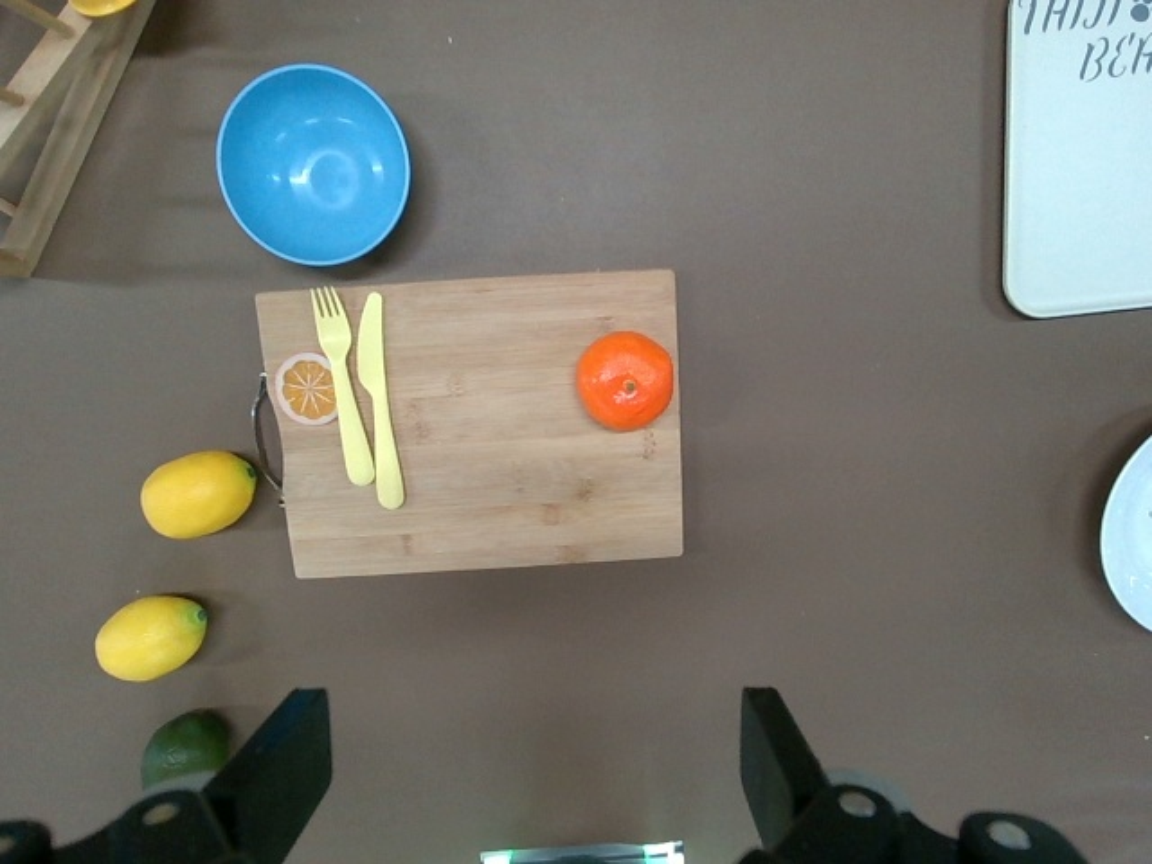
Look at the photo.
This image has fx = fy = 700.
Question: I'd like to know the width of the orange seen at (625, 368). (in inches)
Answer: About 2.7 in, judging by the image.

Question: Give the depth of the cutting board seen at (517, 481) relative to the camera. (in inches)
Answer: It's about 22.5 in away.

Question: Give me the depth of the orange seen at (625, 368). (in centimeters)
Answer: Maybe 50.4 cm.

